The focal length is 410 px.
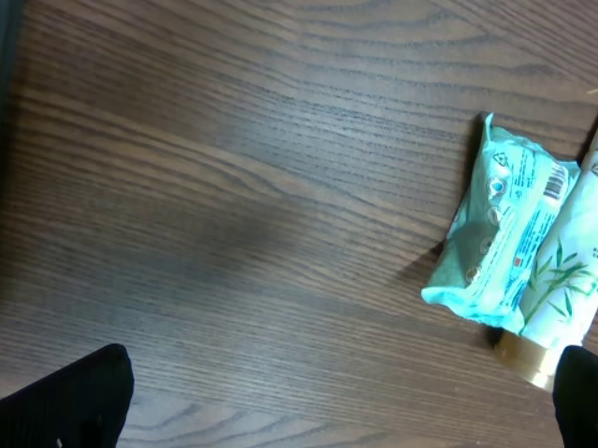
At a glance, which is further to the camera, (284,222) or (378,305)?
(378,305)

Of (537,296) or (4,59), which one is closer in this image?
(4,59)

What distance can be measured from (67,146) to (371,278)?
0.627ft

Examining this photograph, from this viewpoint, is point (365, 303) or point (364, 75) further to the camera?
point (365, 303)

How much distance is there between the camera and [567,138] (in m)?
0.264

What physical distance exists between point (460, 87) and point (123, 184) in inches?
8.18

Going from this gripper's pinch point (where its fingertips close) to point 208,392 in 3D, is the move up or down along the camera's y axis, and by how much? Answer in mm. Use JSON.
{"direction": "down", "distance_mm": 75}

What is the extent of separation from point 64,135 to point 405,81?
192 mm

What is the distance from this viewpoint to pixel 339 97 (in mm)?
237

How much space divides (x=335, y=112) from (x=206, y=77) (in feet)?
0.245

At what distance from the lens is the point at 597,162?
25.7 centimetres

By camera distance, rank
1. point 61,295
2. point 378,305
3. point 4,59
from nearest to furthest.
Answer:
point 4,59 → point 61,295 → point 378,305

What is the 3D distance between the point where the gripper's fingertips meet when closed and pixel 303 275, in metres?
0.164

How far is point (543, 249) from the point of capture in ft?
0.832

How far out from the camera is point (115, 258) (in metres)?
0.240

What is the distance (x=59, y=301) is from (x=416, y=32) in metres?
0.259

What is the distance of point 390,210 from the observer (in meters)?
0.257

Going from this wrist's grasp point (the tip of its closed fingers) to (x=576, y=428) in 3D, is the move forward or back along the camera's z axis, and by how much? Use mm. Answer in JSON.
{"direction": "back", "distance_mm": 19}

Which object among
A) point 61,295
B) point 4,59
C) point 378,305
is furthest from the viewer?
point 378,305

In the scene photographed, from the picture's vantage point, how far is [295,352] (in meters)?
0.270

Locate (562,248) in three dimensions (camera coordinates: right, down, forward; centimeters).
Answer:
(17.3, 1.6, 25.0)

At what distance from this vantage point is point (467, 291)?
230 millimetres

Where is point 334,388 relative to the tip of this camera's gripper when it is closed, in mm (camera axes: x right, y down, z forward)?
(17, 81, 186)

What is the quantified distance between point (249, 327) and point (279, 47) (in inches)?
6.66

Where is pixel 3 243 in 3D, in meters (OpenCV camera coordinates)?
(-0.158, 0.010, 0.231)

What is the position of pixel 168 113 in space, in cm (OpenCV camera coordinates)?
(-7.0, -6.0, 22.7)

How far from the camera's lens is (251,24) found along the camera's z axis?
0.222 m
